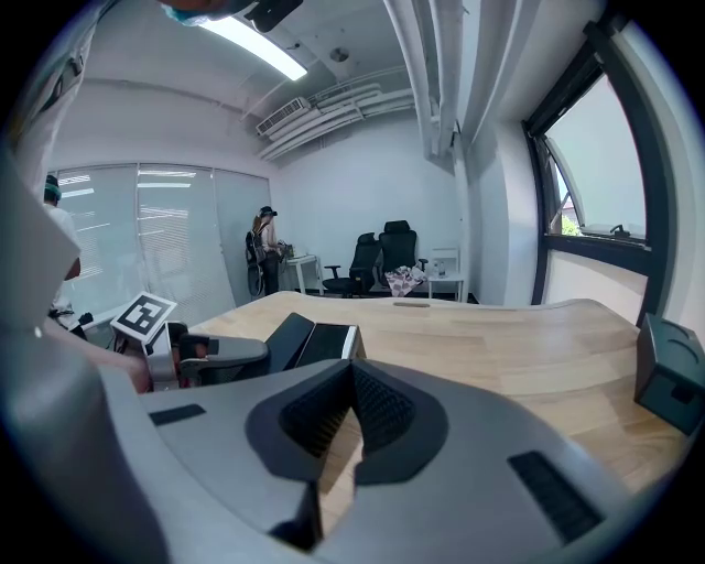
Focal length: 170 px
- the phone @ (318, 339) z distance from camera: 0.22 m.
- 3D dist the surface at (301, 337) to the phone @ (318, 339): 0.03 m.
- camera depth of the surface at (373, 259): 2.18 m.
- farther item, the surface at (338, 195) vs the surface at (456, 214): The surface at (338, 195).
